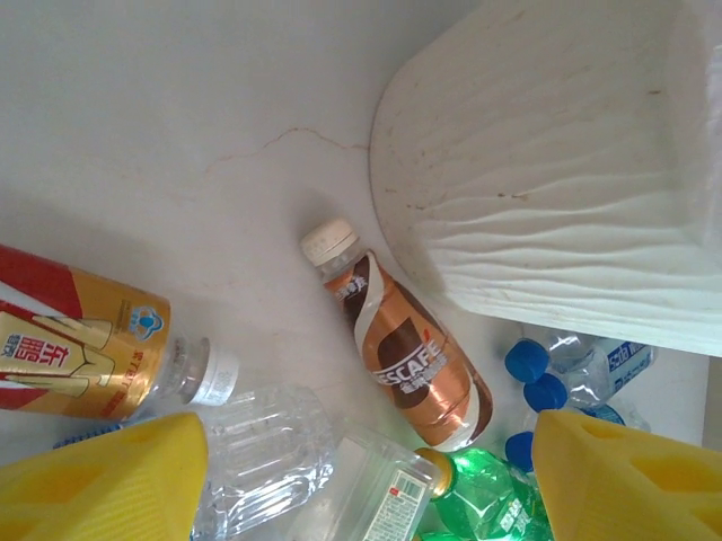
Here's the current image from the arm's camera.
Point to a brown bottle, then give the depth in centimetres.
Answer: (412,362), 26.7 centimeters
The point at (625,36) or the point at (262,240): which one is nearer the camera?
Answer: the point at (625,36)
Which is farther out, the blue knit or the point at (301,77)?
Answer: I don't see the blue knit anywhere in the frame.
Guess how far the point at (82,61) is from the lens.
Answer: 21.5 centimeters
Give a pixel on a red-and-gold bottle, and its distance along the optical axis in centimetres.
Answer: (79,349), 16.5 centimeters
